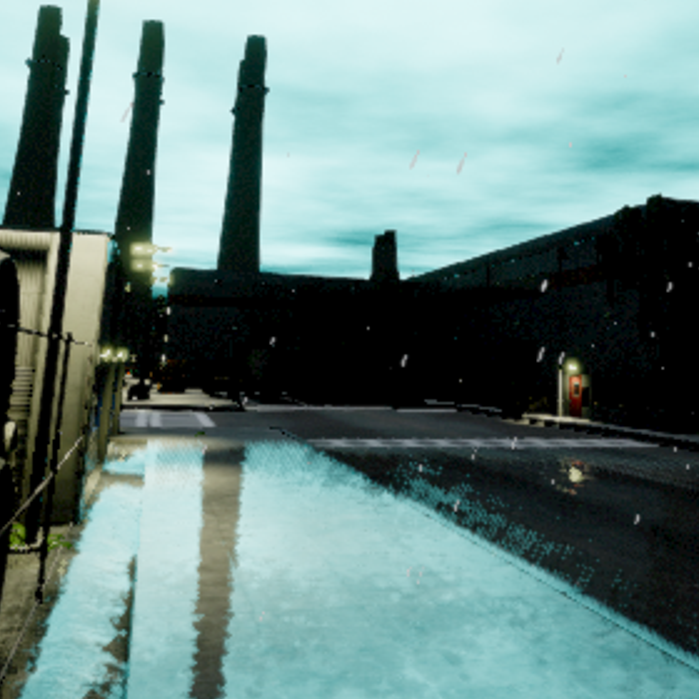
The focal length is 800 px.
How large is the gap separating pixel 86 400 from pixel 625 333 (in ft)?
106

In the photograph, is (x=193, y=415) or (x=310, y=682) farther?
(x=193, y=415)

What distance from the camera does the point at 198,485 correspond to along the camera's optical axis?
18.7 metres

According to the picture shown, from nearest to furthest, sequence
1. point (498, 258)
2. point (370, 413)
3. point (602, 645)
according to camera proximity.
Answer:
point (602, 645), point (370, 413), point (498, 258)

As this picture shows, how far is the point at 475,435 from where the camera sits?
36.5 metres

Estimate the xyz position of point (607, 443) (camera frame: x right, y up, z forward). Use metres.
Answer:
(10.96, -3.66, 34.26)

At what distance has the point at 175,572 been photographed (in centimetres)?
1124

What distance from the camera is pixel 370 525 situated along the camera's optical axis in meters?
14.5

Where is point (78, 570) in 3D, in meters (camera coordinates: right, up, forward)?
(-3.60, -2.82, 11.92)

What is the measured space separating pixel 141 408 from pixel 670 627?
137ft

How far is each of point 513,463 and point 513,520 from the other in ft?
32.6

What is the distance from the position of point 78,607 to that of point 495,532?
7812 millimetres

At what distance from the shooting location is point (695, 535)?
15515mm

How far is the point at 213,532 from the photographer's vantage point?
45.1ft

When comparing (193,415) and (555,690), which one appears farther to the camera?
(193,415)

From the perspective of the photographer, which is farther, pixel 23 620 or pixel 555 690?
pixel 23 620

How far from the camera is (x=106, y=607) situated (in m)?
10.6

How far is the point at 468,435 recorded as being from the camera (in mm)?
36405

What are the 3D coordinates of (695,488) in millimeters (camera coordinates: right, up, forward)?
(9215, -3483, 21678)

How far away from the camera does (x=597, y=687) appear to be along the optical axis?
297 inches

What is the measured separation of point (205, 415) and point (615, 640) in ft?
125

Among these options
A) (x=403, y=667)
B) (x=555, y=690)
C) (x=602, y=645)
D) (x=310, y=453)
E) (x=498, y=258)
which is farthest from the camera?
(x=498, y=258)

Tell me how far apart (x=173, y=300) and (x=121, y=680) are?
68.2 meters
